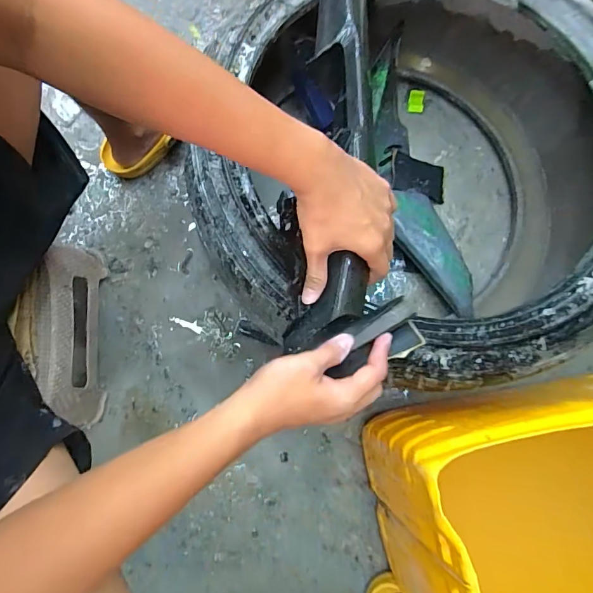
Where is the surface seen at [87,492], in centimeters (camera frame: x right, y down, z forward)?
(-15.1, 13.7, 29.4)

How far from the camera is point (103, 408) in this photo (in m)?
0.60

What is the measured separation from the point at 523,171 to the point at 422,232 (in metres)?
0.23

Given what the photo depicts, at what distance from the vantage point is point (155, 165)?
0.65 m

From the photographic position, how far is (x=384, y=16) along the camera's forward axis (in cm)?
66.4

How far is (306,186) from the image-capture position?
1.100 feet

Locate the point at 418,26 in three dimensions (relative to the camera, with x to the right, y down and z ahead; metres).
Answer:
(0.200, -0.456, 0.674)

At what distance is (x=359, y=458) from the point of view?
658 mm

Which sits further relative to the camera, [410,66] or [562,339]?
[410,66]

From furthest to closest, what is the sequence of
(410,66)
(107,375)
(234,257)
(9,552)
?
(410,66) → (107,375) → (234,257) → (9,552)

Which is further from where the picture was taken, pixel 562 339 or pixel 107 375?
pixel 107 375

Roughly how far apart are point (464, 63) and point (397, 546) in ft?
2.43

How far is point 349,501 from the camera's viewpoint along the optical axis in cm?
65.3

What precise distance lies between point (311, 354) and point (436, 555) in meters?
0.25

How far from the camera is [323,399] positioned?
34.4cm

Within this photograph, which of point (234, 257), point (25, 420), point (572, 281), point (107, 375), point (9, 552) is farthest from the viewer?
point (107, 375)

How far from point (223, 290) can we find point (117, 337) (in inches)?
7.14

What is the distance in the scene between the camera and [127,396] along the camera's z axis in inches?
24.18

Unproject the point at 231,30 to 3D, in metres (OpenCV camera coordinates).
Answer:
(-0.082, -0.332, 0.470)

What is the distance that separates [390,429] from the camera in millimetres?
560

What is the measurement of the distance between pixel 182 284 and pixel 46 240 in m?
0.29

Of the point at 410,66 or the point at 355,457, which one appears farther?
the point at 410,66

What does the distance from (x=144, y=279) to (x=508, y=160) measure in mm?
655
